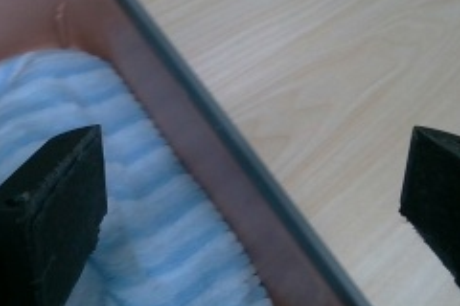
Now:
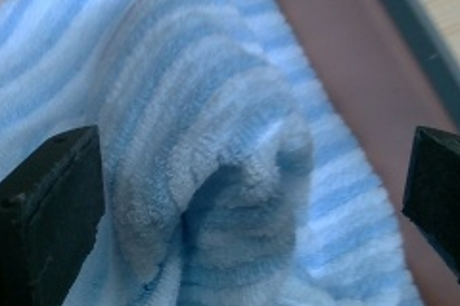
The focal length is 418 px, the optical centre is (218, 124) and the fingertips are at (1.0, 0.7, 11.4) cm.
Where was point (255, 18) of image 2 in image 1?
[104, 103]
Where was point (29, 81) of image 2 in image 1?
out of view
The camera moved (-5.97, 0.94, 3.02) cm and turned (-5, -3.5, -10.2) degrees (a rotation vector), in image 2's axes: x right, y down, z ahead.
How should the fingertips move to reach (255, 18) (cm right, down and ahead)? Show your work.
In image 1: (104, 103)
Lens distortion: small
Corrected for the turn = (104, 103) rotated by (5, 3.5, 10.2) degrees = (139, 49)
Disparity in x = 139 - 255 = -116 px
Pixels from centre = 139 - 218 = -79 px
Depth = (focal length · move right - pixels from centre · move ahead) / disparity = (418 · (-5.97) - (-79) · 3.02) / (-116) = (-2495.46 - (-238.58)) / (-116) = -2256.88 / (-116) = 19.5 cm
Right of the camera = (x - centre x) · depth / focal length = (255 - 218) · 19.5 / 418 = 1.7 cm
Down from the camera = (y - centre y) · depth / focal length = (18 - 124) · 19.5 / 418 = -4.9 cm
Offset = (right, down, depth) - fingertips = (1.7, -4.9, 19.5) - (1.0, 0.7, 11.4) = (0.7, -5.6, 8.1) cm
Between the fingers? no
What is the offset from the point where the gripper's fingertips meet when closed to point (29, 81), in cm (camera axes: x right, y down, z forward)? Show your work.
In image 1: out of view, so can't triangulate
Depth by eye ≈ 18.5 cm
Right of the camera = (x - centre x) · depth / focal length = (29 - 218) · 18.5 / 418 = -8.4 cm
Down from the camera = (y - centre y) · depth / focal length = (81 - 124) · 18.5 / 418 = -1.9 cm
Offset = (right, down, depth) - fingertips = (-8.4, -1.9, 18.5) - (1.0, 0.7, 11.4) = (-9.4, -2.6, 7.1) cm
Between the fingers? no
